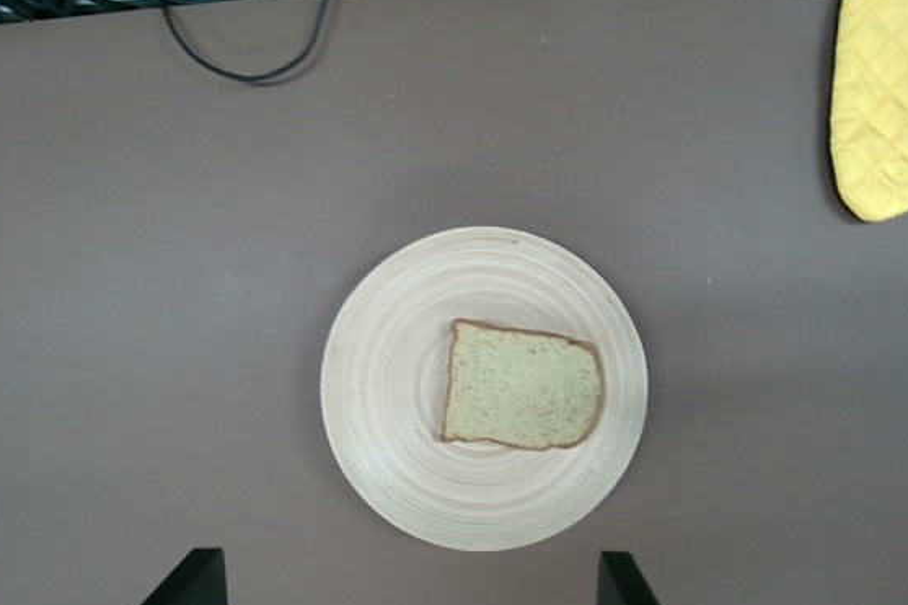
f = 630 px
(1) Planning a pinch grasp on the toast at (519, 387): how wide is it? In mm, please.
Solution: Approx. 143 millimeters.
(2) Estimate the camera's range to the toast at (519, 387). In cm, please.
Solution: Approx. 59.5 centimeters.
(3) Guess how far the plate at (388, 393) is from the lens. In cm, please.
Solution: Approx. 61.2 centimeters.
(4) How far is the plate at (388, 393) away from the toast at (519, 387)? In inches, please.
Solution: Approx. 4.9 inches.
